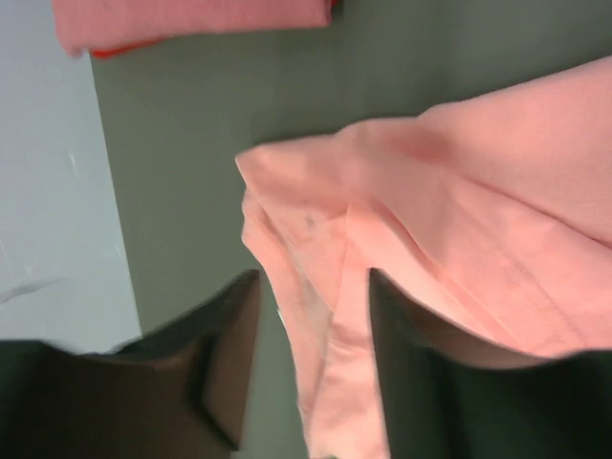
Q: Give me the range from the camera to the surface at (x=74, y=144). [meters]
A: 0.405 meters
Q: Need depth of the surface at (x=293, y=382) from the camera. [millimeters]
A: 314 millimeters
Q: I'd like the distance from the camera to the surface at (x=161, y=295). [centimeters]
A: 40.3 centimeters
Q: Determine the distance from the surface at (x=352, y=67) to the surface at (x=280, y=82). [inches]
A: 2.1 inches
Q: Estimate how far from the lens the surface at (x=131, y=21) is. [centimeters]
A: 23.1 centimeters
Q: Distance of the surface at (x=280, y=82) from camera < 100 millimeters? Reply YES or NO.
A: NO
